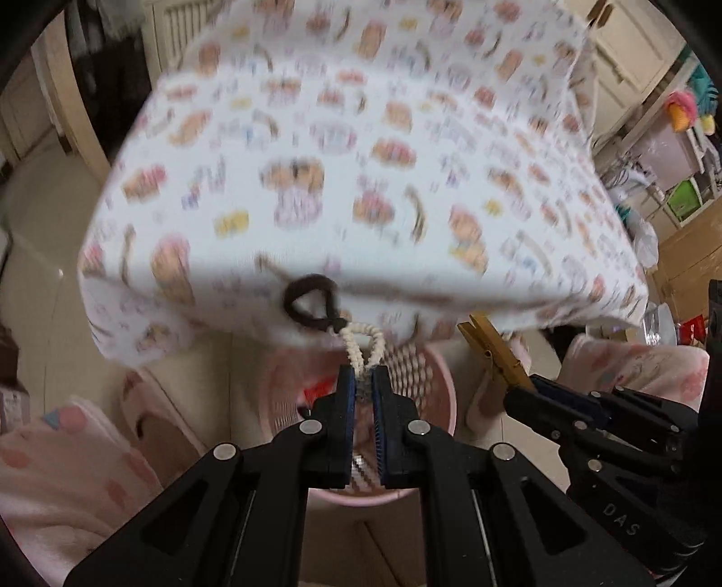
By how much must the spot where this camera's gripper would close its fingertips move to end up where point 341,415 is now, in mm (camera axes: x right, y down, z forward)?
(-6, 2, -46)

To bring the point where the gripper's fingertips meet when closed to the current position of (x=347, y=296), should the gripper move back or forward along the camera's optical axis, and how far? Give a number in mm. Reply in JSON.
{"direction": "forward", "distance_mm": 25}

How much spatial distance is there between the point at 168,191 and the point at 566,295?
28.2 centimetres

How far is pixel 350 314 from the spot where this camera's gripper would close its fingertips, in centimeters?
5.8

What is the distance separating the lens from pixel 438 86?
0.773 feet

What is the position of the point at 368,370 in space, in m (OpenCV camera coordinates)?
(0.004, 0.030, 0.118)

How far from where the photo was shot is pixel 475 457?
0.065 metres

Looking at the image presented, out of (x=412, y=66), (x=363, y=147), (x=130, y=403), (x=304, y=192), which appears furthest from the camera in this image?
(x=130, y=403)

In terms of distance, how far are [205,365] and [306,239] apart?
465 millimetres

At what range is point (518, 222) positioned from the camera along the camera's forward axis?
17.3 centimetres

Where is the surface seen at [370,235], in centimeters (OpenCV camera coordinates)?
(0.6, -3.3, 13.8)

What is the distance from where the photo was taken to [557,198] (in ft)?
0.681

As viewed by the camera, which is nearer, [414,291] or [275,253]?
[275,253]

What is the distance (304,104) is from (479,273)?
0.182 metres

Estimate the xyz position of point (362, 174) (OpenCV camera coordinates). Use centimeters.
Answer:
(0.2, -7.6, 15.5)

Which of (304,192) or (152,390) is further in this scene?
(152,390)

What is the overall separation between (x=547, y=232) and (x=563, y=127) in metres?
0.271

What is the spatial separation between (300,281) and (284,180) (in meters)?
0.061

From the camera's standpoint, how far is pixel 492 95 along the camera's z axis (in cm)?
24.2

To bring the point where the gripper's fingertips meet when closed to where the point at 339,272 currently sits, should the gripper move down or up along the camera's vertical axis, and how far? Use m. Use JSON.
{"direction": "up", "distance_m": 0.048}

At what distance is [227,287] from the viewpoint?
127 mm

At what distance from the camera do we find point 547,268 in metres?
0.163

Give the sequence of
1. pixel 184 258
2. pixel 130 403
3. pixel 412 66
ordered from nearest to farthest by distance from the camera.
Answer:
pixel 184 258 < pixel 412 66 < pixel 130 403

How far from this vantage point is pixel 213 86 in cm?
17.2

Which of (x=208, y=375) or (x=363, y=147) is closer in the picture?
(x=363, y=147)

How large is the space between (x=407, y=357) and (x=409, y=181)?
0.915 feet

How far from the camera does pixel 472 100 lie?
24.6 centimetres
